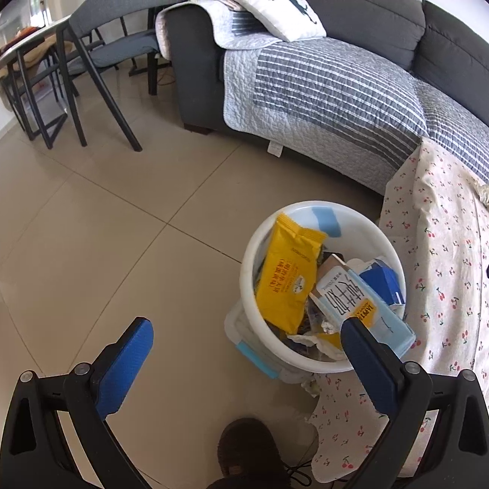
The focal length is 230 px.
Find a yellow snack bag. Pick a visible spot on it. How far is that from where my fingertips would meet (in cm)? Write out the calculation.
Where the fingertips would meet: at (248, 313), depth ~ 13.1 cm
Yellow snack bag: at (287, 281), depth ~ 23.2 cm
Ahead = object depth - fingertip depth = 23.2 - 13.1 = 10.1 cm
Right of the fingertips ~ 4.0 cm
Down from the fingertips ~ -0.7 cm
Straight-line distance = sqrt(ahead**2 + right**2 + down**2) = sqrt(10.1**2 + 4.0**2 + (-0.7)**2) = 10.9 cm
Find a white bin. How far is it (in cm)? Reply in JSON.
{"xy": [354, 236], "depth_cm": 27.9}
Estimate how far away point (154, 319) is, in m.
0.495
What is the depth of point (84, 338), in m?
0.453
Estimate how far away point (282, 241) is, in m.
0.236
